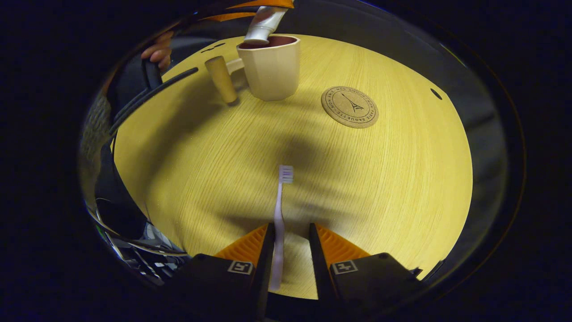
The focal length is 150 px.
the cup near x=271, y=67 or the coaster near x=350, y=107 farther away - the coaster
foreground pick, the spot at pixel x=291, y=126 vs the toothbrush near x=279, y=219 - the toothbrush near x=279, y=219
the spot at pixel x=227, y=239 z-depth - 140 mm
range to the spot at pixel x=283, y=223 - 142 mm
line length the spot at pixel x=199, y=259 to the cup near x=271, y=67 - 213 mm
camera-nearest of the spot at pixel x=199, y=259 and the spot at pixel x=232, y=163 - the spot at pixel x=199, y=259
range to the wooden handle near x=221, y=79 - 128 mm
